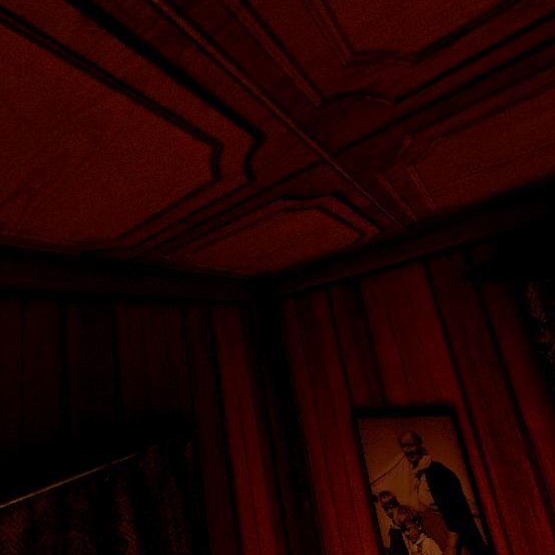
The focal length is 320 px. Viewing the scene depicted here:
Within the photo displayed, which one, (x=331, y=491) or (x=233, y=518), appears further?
(x=331, y=491)

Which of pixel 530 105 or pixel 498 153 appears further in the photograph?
pixel 498 153

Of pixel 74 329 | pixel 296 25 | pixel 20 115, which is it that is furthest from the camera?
pixel 74 329

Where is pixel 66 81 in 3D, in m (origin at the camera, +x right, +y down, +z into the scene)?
(-0.28, -0.26, 0.43)

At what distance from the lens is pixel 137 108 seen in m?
0.49

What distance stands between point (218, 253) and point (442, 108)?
32.7 inches

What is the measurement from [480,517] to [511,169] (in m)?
1.20

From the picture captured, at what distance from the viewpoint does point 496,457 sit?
46.2 inches

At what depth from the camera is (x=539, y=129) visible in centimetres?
76

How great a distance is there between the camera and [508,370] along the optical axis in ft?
3.86

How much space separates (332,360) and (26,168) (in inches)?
53.2

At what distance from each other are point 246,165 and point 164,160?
168 mm

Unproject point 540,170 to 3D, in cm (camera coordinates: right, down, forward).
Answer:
(80, -33, 99)

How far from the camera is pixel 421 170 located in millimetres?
855

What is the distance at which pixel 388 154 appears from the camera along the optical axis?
2.46 feet

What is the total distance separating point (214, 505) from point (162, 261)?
939 mm

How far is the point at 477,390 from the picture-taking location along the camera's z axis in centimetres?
122

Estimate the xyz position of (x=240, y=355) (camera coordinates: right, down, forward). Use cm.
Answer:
(-18, 38, 156)

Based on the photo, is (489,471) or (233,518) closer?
(489,471)

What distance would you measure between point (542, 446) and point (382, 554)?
0.76 metres

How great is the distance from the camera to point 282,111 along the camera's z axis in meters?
0.55

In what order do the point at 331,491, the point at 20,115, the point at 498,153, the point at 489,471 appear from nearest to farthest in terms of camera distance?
the point at 20,115 → the point at 498,153 → the point at 489,471 → the point at 331,491

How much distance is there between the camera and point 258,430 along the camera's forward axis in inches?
59.8
